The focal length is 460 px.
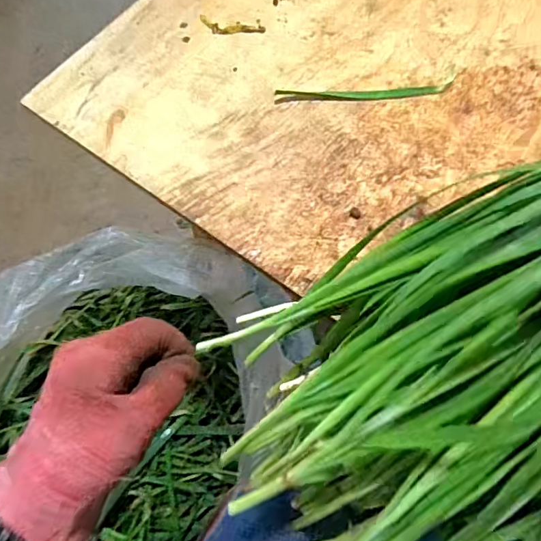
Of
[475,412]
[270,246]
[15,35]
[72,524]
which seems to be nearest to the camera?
[475,412]

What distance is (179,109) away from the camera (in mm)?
364

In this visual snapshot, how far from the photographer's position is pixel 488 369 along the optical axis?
211mm

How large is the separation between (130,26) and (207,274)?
254mm

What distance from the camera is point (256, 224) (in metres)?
0.332

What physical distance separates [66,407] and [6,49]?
1210mm

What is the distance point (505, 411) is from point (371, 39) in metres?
0.317

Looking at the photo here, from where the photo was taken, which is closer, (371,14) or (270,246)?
(270,246)

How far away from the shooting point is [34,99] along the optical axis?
0.366m

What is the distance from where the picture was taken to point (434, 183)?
13.41 inches

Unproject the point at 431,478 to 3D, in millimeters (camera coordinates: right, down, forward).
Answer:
(73, 93, 218)

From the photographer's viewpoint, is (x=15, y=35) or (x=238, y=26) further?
(x=15, y=35)

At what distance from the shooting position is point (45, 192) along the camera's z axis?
919 mm

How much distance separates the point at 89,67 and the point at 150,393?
0.915ft

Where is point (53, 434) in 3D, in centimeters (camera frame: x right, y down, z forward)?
(-10.6, 8.0, 24.0)

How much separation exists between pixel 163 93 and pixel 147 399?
24.4 cm

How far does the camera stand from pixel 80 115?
0.364 m

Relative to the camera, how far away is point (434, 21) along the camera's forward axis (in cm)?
39.1

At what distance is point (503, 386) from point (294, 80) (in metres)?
0.279

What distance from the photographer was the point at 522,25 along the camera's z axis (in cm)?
38.6

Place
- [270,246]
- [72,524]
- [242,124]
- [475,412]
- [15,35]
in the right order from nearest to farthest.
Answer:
1. [475,412]
2. [72,524]
3. [270,246]
4. [242,124]
5. [15,35]

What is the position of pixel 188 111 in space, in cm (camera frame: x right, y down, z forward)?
(-6.6, -12.8, 36.2)
